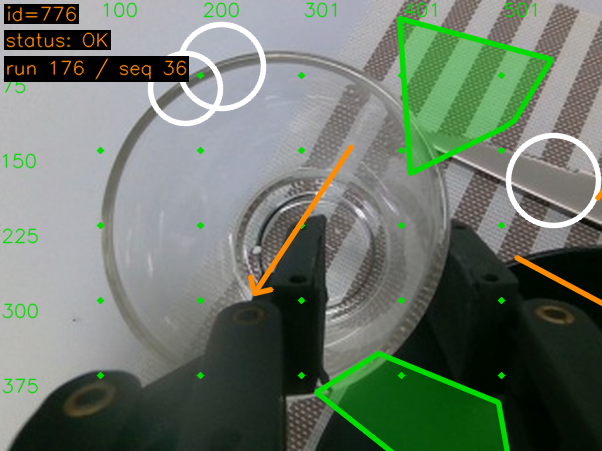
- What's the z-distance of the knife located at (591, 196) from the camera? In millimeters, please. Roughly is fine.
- Approximately 162mm.
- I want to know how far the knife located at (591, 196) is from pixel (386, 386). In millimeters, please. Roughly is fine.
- Approximately 119mm.
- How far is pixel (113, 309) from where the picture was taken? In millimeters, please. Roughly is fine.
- Approximately 178mm.
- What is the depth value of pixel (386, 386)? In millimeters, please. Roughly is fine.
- Approximately 138mm.
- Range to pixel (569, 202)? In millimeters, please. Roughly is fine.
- Approximately 163mm.
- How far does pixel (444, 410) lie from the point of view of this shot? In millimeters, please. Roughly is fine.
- Approximately 142mm.
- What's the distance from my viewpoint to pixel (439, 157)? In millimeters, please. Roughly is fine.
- Approximately 179mm.
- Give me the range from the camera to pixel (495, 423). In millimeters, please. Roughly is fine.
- Approximately 140mm.
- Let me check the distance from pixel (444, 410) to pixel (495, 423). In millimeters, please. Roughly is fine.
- Approximately 19mm.
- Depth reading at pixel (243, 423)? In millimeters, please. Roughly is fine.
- Approximately 49mm.
